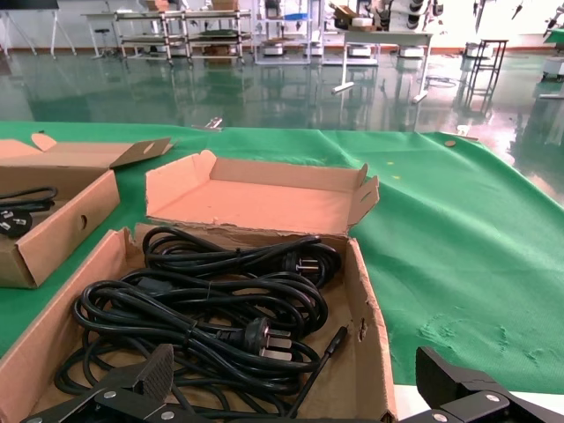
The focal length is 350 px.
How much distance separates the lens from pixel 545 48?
422.7 centimetres

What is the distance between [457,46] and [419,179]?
162.72 inches

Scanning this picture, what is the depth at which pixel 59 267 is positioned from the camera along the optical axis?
36.8 centimetres

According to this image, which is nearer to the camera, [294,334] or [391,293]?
[294,334]

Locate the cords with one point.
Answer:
(203, 299)

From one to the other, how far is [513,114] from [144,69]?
4.08m

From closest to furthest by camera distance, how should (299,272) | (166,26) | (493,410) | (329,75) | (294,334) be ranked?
(493,410), (294,334), (299,272), (329,75), (166,26)

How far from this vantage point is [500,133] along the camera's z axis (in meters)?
2.40

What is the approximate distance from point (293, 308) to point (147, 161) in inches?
16.38

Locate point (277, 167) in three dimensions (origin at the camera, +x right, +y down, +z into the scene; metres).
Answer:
(-0.010, -0.069, 0.523)

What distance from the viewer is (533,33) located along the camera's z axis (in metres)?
3.85

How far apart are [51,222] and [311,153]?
0.40m

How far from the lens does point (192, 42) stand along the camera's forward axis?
14.635 ft

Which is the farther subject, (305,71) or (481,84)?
(305,71)

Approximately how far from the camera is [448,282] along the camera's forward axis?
34.2 cm

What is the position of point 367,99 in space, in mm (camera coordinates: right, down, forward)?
(753, -1034, 3118)

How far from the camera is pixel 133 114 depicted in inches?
117.49

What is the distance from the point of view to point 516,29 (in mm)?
3770
